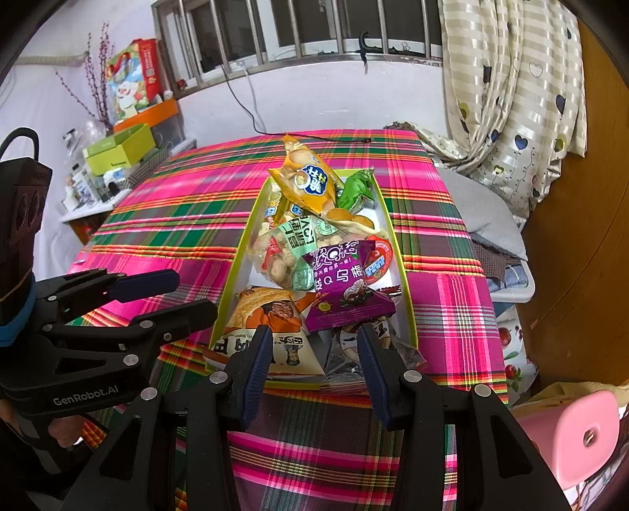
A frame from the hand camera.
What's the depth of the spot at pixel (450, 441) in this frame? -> Roughly 12.2 centimetres.
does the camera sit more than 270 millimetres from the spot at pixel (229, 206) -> Yes.
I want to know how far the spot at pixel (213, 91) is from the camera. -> Roughly 69.3 centimetres.
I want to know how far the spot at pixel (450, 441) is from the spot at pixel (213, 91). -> Roughly 110.4 centimetres.
